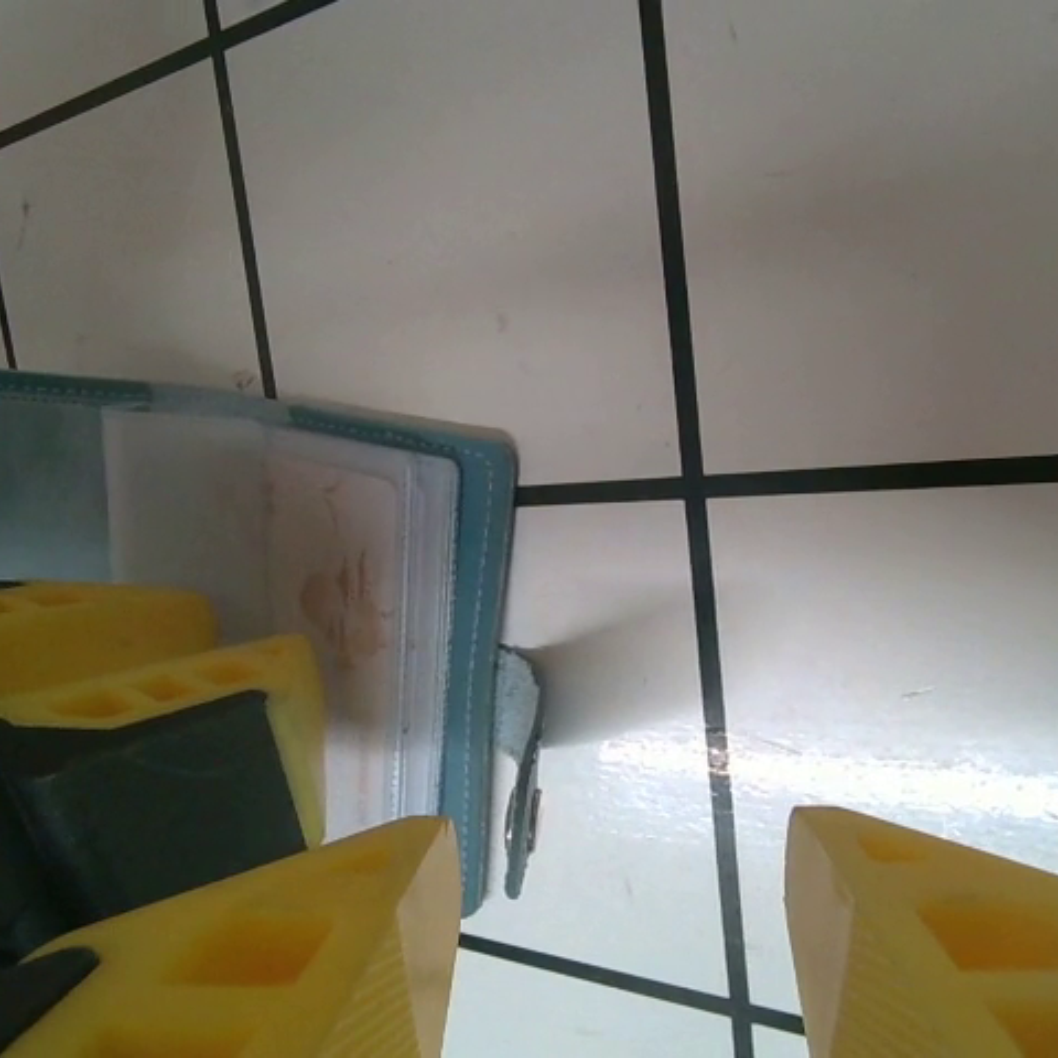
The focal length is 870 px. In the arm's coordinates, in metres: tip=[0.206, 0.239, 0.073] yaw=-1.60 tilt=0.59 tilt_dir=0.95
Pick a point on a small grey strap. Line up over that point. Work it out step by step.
Small grey strap: pixel (521, 761)
Going straight down, the gripper lands at: (799, 689)
Offset right in the picture ≈ -0.056 m
Offset up in the picture ≈ -0.022 m
Picture right, in the arm's axes = (cos(yaw), sin(yaw)) = (cos(-1.60), sin(-1.60)) = (-0.029, -1.000)
Picture up, in the arm's axes = (-sin(yaw), cos(yaw)) = (1.000, -0.029)
Move = offset right * picture right + offset up * picture up = -0.056 * (-0.029, -1.000) + (-0.022) * (1.000, -0.029) = (-0.020, 0.057) m
New position = tip + move = (0.206, 0.239) + (-0.020, 0.057) = (0.186, 0.296) m
Distance to move = sqrt((-0.020)^2 + 0.057^2) = 0.060 m
Lined up before the move (within 0.02 m)? 0.060 >= 0.02, so no
